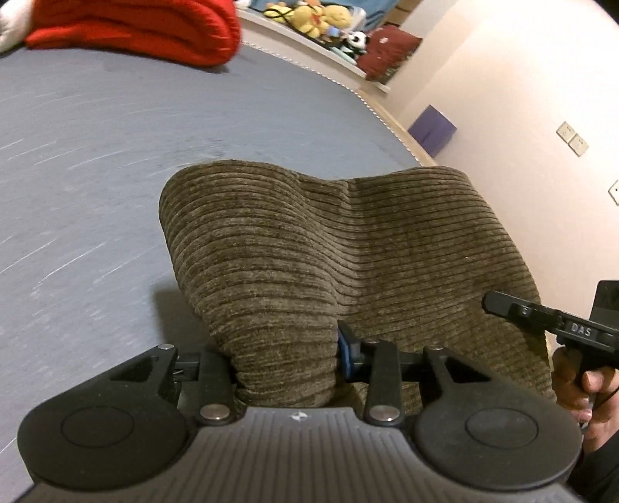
(1) what is distance of the spot at pixel (166, 255) to the camera
Solution: 0.259 m.
(2) What distance is the spot at pixel (532, 165) from the camera at?
Solution: 1.001 m.
(3) Compute the depth of the spot at pixel (378, 143) in camera coordinates.
Solution: 0.926 m.
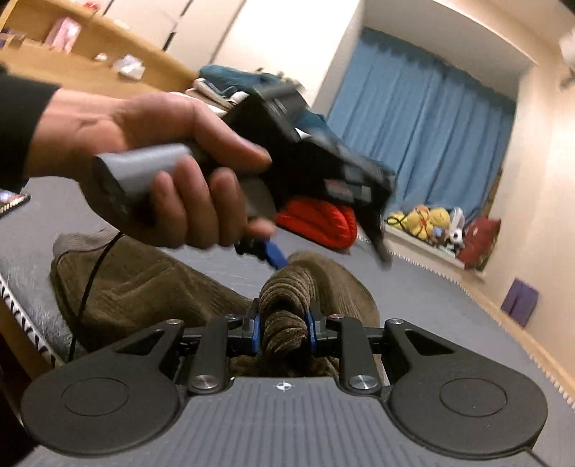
(4) what is distance of the spot at pixel (192, 62) to the camera
Solution: 1.425 m.
(5) What distance is the spot at pixel (507, 322) from the camera at?
Solution: 0.884 m.
(6) Compute the depth of the spot at pixel (317, 106) in camera coordinates.
Solution: 1.670 m.
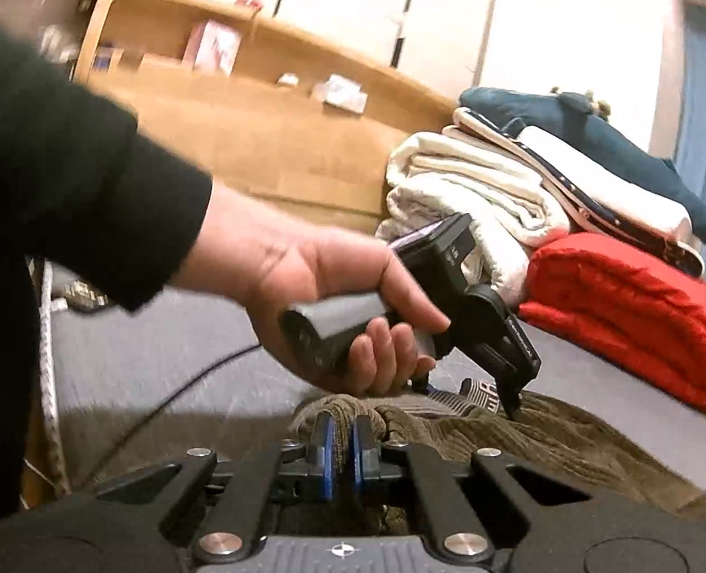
(7) what is distance of the spot at pixel (312, 155) to the camera
Solution: 1.238 m.
(8) What distance is the spot at pixel (91, 198) from the camera at?
Solution: 0.192 m.
(9) Compute the depth of the spot at pixel (181, 320) in camera coordinates.
Solution: 0.560 m.
